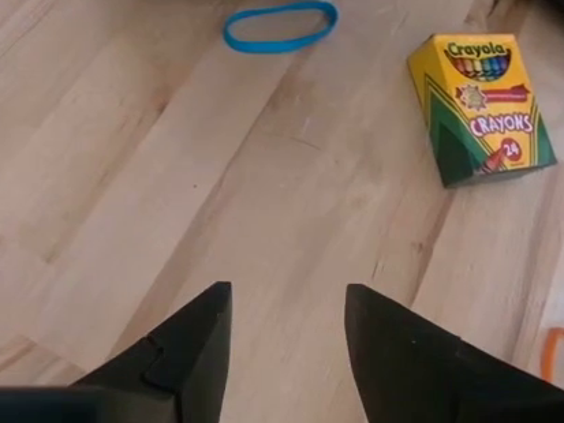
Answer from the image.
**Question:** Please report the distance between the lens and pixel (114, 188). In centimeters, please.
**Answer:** Approximately 22.6 cm.

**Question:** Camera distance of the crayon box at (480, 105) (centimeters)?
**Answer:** Roughly 29.2 cm from the viewpoint.

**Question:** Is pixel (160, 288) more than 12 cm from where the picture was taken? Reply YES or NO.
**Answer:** YES

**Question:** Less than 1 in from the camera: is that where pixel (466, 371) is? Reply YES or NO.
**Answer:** NO

